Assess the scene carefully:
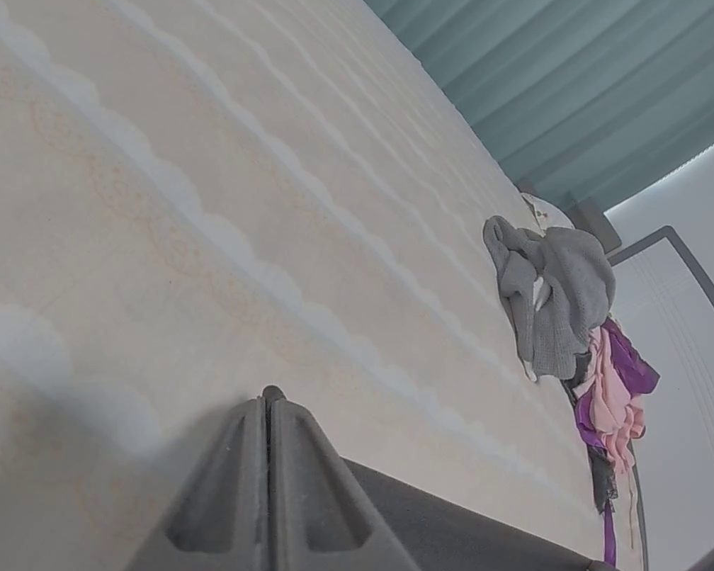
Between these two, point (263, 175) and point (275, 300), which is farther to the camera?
point (263, 175)

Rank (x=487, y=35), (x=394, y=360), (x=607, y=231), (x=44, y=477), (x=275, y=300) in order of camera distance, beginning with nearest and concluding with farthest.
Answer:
1. (x=44, y=477)
2. (x=275, y=300)
3. (x=394, y=360)
4. (x=487, y=35)
5. (x=607, y=231)

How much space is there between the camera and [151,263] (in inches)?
4.09

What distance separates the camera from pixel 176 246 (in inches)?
4.48

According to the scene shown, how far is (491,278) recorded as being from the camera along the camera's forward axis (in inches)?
16.21

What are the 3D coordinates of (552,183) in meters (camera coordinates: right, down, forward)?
(0.892, -0.419, 1.561)

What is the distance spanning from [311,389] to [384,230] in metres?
0.13

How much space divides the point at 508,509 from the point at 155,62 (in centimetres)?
34.1

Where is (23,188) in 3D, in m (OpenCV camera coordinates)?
(-0.094, -0.025, 0.074)

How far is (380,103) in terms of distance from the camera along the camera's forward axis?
0.39 m

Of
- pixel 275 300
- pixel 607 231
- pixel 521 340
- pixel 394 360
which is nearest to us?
pixel 275 300

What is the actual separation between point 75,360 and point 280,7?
36.9 cm

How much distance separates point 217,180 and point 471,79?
4.803 feet

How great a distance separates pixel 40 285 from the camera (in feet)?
0.24

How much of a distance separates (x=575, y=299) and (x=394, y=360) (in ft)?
0.98

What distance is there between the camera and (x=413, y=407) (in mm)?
190

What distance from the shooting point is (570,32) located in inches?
43.51

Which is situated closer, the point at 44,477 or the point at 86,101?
the point at 44,477

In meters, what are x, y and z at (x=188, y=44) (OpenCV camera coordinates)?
(-0.088, -0.132, 0.159)

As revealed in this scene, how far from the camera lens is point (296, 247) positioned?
0.17 meters

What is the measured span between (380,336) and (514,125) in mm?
1520

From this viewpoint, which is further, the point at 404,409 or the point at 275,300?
the point at 404,409

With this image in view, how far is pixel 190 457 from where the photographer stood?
0.305 feet
